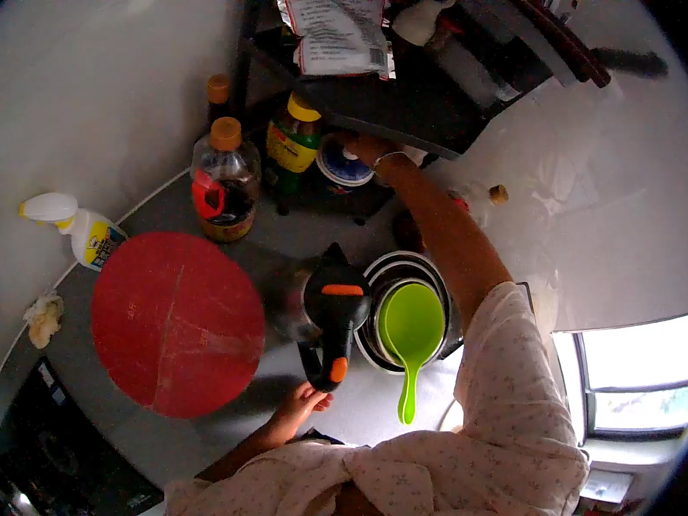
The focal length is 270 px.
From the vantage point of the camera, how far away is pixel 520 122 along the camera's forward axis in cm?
69.7

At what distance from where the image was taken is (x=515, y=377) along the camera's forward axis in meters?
0.18

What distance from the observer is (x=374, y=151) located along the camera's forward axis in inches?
14.70

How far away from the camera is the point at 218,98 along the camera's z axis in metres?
0.31

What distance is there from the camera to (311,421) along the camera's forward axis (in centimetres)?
49.7

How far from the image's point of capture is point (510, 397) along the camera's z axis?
0.561 ft

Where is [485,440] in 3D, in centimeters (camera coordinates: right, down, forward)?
(12.4, 15.4, 16.1)

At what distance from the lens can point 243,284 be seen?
0.37 m

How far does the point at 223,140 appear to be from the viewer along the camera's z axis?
244 millimetres

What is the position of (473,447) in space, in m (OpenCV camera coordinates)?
(0.116, 0.161, 0.164)

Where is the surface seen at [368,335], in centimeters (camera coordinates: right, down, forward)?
(4.9, 15.1, 50.5)

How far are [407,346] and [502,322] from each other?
1.170 ft

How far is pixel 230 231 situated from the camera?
42.2 cm
